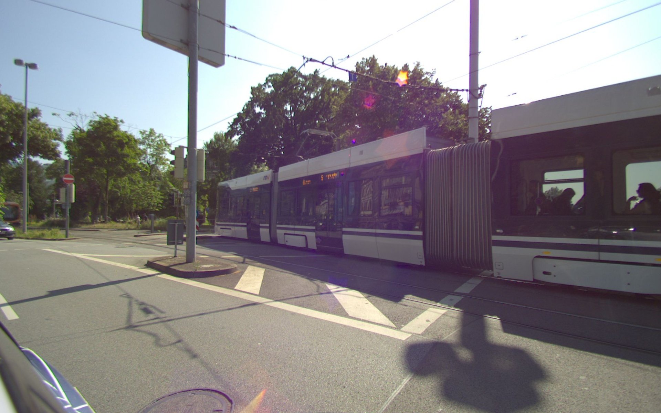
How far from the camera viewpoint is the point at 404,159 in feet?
30.3

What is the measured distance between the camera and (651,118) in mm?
5378

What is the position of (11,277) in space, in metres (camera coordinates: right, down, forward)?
(-8.26, 1.85, 9.04)

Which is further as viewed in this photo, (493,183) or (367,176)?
(367,176)

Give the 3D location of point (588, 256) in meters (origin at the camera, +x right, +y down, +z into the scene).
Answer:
(4.56, 0.87, 5.97)

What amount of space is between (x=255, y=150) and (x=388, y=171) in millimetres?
39168

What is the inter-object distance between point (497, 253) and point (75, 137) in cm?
5554

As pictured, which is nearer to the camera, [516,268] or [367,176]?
[516,268]

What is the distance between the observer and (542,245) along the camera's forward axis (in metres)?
6.37

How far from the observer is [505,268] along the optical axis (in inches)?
276

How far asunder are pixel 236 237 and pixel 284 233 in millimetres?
6070

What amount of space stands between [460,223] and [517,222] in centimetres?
127

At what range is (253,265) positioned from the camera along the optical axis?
10.8m

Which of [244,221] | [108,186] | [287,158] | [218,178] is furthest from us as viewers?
[218,178]

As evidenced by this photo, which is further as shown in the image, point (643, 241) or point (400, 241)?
point (400, 241)

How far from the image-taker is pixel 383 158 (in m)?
9.83

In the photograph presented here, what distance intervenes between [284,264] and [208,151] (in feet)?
201

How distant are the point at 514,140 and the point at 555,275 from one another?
2594 millimetres

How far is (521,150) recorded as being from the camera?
675 centimetres

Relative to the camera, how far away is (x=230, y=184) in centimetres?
2111

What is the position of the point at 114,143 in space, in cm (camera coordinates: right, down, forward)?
(-2666, -768, 4349)

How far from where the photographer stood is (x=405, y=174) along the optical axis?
30.0ft

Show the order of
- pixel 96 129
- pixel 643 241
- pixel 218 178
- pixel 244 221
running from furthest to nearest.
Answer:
pixel 218 178
pixel 96 129
pixel 244 221
pixel 643 241
